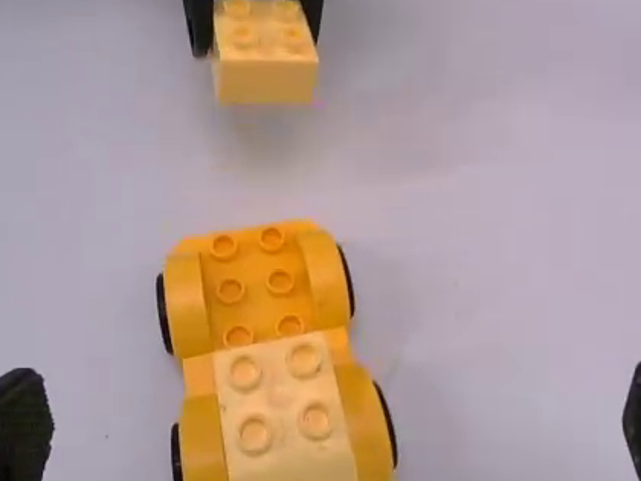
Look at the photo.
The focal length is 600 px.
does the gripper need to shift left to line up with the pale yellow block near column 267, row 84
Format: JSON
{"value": true}

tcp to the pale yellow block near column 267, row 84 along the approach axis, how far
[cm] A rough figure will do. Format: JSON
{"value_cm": 11}

